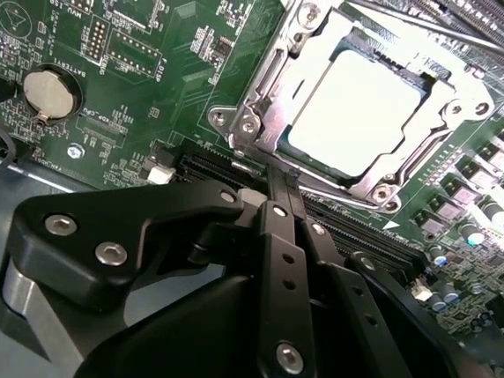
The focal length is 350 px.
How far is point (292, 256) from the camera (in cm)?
9.4
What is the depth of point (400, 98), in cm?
13.5
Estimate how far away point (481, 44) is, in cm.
12.8
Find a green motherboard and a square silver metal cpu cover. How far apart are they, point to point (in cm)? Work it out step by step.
Green motherboard: pixel (151, 63), depth ≈ 13.9 cm
Square silver metal cpu cover: pixel (351, 122), depth ≈ 14.1 cm
Difference in the image plane ≈ 8.4 cm
Depth difference = 14.1 - 13.9 = 0.2 cm
Distance = sqrt(difference in the image plane^2 + depth difference^2) = sqrt(8.4^2 + 0.2^2) = 8.4 cm
